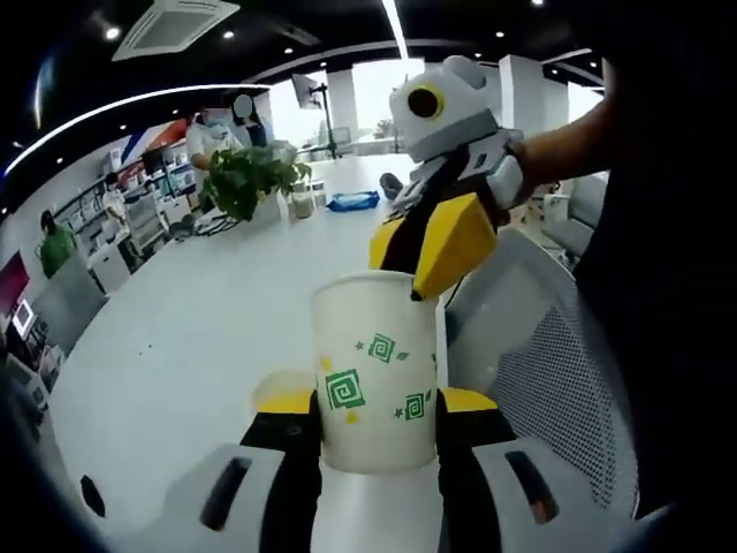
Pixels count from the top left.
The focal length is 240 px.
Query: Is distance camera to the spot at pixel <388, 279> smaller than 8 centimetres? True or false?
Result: false
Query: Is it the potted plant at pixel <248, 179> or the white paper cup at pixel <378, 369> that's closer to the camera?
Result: white paper cup
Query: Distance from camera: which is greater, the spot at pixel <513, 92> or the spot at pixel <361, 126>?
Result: spot at pixel <361, 126>
